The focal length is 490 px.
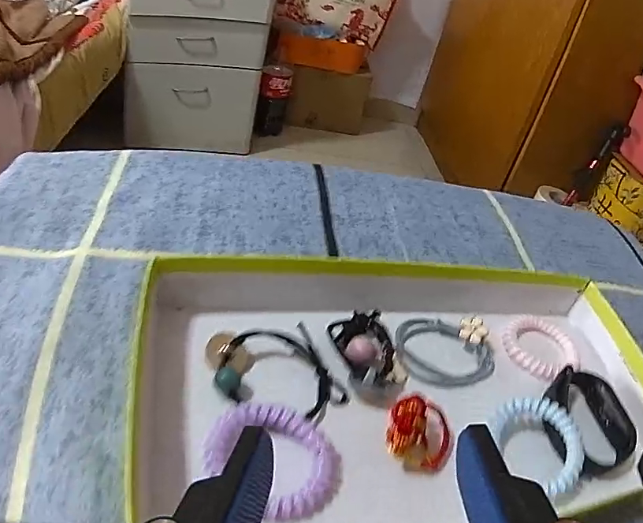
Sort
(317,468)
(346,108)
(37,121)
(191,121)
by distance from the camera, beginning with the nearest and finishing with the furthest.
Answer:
1. (317,468)
2. (37,121)
3. (191,121)
4. (346,108)

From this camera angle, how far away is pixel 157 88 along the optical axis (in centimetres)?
123.6

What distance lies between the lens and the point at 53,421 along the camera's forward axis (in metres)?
0.18

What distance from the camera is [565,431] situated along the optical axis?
0.20 meters

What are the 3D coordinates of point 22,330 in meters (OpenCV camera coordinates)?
(-0.156, 0.031, 0.215)

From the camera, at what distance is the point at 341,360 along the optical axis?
23.9 centimetres

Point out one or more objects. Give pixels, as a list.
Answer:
- purple coil tie (324, 465)
- blue coil tie (536, 453)
- pink coil tie (540, 348)
- black band (601, 412)
- red braided bracelet (418, 433)

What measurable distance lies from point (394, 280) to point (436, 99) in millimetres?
1511

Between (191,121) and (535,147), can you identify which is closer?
(535,147)

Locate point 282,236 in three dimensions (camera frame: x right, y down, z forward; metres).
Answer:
(-0.025, -0.016, 0.313)

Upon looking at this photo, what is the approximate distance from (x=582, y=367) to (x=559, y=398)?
0.210ft

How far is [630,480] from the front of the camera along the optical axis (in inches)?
8.21

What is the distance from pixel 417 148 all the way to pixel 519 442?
1572 mm

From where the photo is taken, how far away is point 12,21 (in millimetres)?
876

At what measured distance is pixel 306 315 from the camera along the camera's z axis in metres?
0.26

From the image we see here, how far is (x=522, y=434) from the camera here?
22.4 cm

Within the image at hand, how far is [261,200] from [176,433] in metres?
0.19

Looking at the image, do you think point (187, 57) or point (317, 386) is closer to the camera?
point (317, 386)
